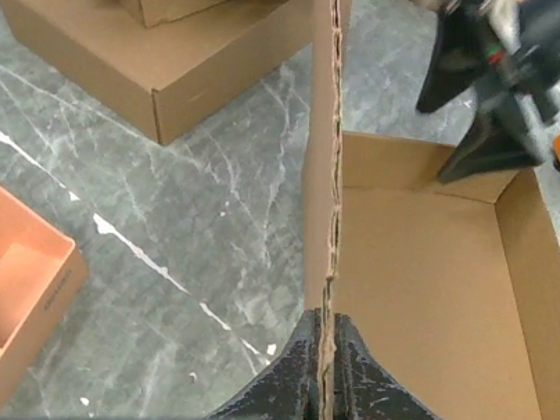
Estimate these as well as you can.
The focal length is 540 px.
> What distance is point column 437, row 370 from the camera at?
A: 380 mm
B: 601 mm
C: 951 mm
A
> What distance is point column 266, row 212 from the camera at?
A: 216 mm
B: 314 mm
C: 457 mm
C
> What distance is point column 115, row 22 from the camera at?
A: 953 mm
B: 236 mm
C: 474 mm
C
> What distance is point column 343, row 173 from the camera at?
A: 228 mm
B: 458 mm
B
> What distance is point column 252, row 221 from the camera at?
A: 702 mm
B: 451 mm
B
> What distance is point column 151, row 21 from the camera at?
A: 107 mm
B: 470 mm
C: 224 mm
B
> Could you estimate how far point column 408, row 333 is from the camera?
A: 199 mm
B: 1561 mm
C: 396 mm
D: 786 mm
C
